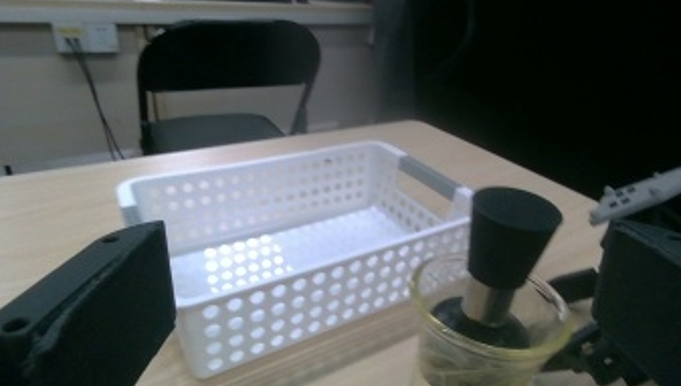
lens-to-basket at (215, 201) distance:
0.396 m
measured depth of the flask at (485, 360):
0.134 m
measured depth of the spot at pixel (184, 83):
1.027 m
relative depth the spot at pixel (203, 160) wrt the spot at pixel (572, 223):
0.082 m
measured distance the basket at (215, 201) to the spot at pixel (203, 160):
0.205 m
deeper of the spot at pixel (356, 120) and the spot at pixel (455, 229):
The spot at pixel (356, 120)
